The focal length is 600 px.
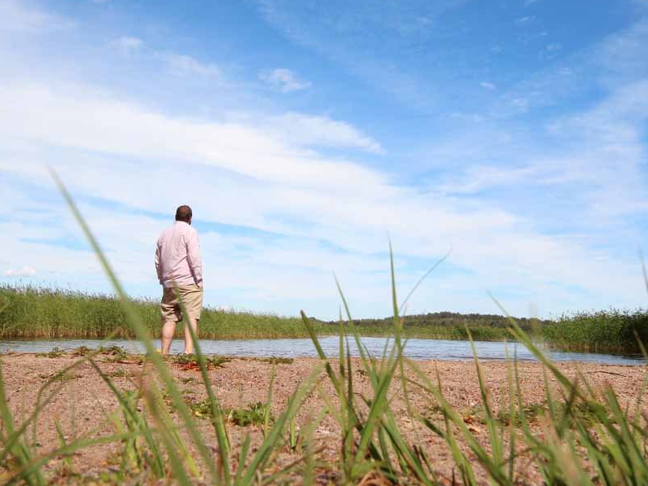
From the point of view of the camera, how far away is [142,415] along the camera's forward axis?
5.87ft

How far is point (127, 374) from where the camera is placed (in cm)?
465

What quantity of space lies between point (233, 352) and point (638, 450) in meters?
12.7

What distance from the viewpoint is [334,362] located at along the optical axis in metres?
8.17

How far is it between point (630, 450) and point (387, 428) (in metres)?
0.67

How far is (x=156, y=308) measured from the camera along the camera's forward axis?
21.7 meters

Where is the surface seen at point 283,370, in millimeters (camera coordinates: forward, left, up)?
(6063, 407, -1291)

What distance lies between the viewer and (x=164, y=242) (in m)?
8.04

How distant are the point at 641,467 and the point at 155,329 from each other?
20.2m

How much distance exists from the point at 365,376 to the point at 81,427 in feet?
9.75

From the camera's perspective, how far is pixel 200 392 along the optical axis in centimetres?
415

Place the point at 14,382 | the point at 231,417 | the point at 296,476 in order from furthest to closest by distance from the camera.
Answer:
the point at 14,382
the point at 231,417
the point at 296,476

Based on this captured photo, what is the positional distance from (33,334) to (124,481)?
16.9 metres

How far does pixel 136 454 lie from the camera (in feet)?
6.01

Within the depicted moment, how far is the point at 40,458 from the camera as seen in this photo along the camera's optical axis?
1385mm

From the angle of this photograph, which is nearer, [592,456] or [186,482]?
[186,482]

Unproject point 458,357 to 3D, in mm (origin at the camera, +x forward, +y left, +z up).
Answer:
(13183, -2957, -2524)

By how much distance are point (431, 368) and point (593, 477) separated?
15.2 ft

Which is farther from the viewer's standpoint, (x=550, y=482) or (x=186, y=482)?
(x=550, y=482)

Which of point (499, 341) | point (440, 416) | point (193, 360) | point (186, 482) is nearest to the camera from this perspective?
point (186, 482)

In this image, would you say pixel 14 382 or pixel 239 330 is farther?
pixel 239 330

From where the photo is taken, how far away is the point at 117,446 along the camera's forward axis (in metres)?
2.28

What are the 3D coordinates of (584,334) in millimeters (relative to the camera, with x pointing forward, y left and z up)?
(19175, -8311, -2919)
